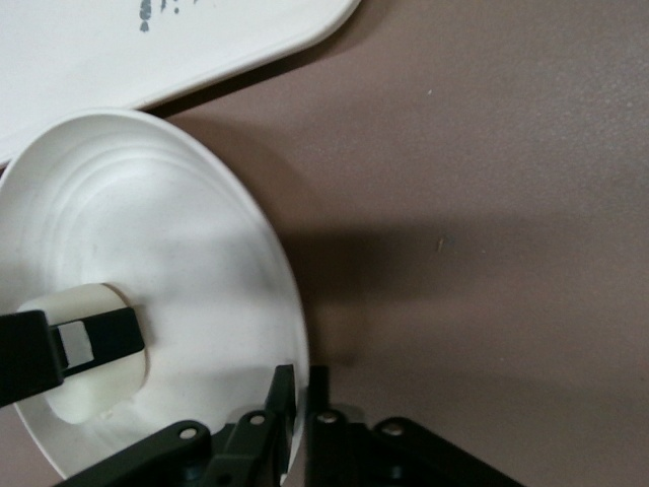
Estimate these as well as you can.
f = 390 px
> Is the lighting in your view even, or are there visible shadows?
Uneven, with visible shadows
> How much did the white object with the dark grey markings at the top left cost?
I can't tell its price from a photo.
> What's the z-distance of pixel (301,65) from the camera? Tell me briefly.
Looks like 0.153 m.
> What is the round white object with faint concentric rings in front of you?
A plate
